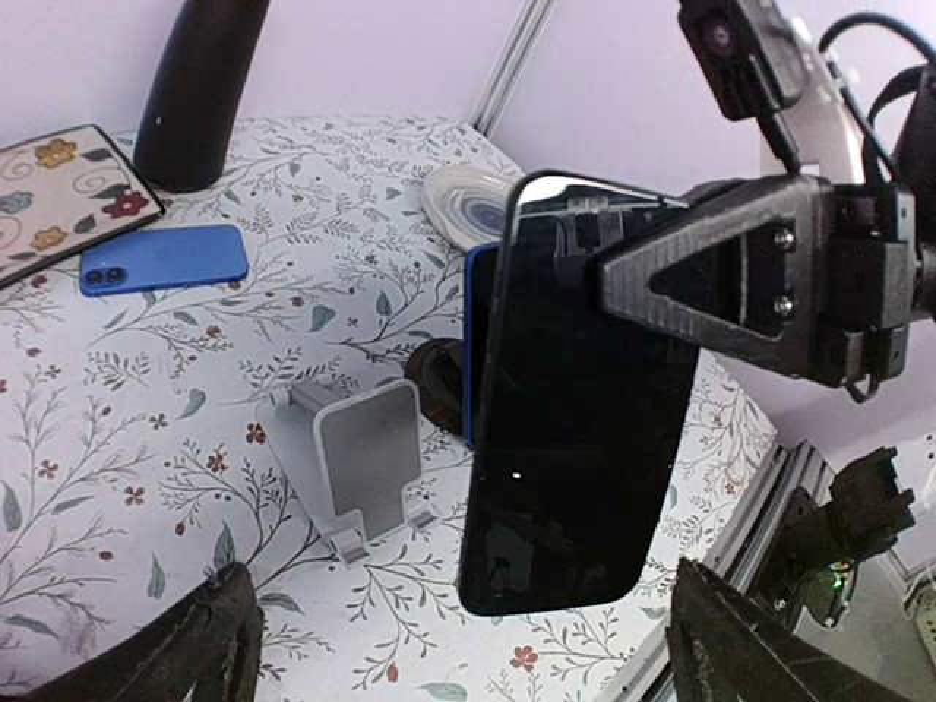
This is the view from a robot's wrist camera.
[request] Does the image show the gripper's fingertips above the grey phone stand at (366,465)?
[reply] Nope.
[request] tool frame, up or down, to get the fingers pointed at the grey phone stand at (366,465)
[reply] down
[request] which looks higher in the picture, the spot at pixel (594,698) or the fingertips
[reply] The fingertips.
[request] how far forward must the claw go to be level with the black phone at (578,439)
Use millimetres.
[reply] 58
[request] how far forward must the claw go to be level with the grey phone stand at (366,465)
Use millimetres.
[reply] 144
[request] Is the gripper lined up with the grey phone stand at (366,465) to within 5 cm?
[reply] Nope.
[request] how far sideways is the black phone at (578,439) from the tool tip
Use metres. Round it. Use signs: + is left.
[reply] -0.03
